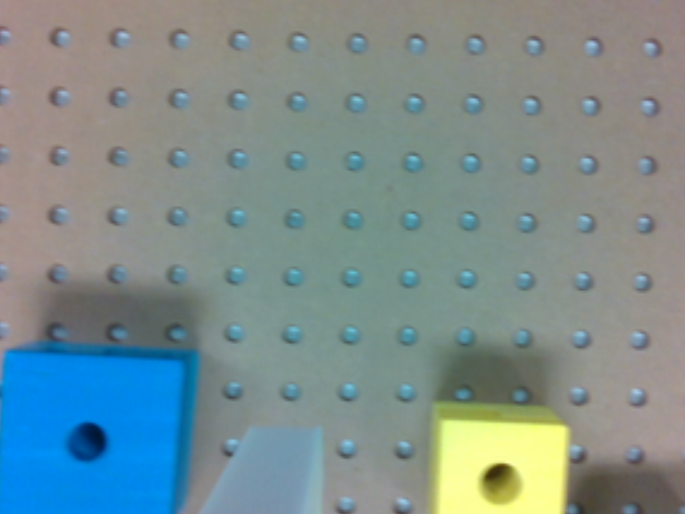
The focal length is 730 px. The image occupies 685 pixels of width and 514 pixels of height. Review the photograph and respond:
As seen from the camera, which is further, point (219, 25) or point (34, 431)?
point (219, 25)

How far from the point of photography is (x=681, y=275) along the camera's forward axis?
0.311 metres

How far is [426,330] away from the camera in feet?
1.026

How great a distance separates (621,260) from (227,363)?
173mm

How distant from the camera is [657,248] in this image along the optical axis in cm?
31.1

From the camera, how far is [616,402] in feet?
1.025

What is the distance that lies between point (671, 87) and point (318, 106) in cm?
14.8

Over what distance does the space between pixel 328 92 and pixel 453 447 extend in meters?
0.154

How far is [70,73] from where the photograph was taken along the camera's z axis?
314 millimetres

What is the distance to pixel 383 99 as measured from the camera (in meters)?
0.311

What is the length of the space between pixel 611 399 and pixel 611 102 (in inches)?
4.95

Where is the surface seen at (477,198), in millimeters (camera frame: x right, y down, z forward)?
(57, -25, 311)

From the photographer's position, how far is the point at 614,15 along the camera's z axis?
30.9 cm

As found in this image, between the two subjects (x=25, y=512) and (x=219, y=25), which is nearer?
(x=25, y=512)

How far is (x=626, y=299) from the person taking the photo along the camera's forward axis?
1.021 feet

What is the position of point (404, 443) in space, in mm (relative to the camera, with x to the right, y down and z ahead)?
(27, 80, 315)

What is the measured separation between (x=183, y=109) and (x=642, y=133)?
19.3 centimetres

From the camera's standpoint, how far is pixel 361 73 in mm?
311

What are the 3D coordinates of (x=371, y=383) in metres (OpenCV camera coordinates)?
(0.012, 0.054, 0.314)

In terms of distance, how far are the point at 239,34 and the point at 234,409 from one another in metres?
0.158
